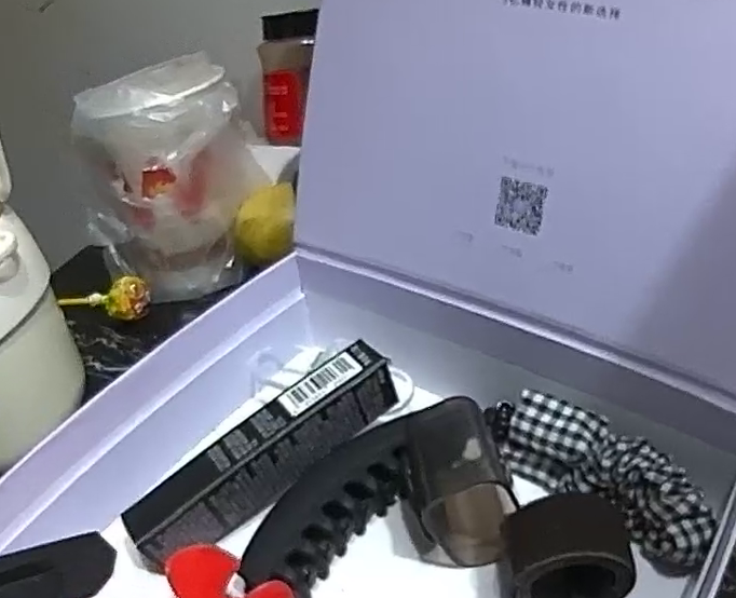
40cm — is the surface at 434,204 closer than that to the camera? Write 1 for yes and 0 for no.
1
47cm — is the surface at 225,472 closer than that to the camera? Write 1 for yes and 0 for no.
1
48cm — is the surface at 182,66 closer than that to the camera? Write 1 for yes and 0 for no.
1
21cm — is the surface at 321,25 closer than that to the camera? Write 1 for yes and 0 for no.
0
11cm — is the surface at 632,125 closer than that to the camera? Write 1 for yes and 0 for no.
0
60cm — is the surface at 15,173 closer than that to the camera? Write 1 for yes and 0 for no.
0
